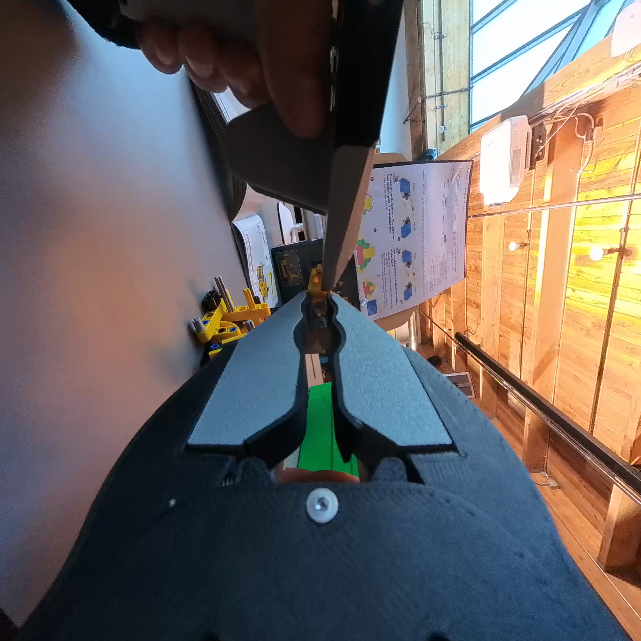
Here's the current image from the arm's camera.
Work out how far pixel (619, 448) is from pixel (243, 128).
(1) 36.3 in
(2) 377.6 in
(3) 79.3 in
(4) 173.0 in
(4)
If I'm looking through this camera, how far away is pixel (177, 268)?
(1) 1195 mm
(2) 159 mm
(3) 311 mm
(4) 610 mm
(2)
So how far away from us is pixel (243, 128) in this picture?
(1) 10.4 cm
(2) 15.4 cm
(1)
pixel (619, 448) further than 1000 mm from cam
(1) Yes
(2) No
(1)
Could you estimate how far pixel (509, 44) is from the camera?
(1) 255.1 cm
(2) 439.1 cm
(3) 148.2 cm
(2)
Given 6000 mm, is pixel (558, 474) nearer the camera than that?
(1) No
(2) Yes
(2)
